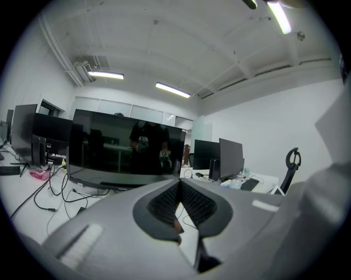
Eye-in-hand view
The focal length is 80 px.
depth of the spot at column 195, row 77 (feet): 7.8
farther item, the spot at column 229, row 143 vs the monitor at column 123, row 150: spot at column 229, row 143
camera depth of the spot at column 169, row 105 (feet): 10.2
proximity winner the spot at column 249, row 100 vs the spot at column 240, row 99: spot at column 249, row 100
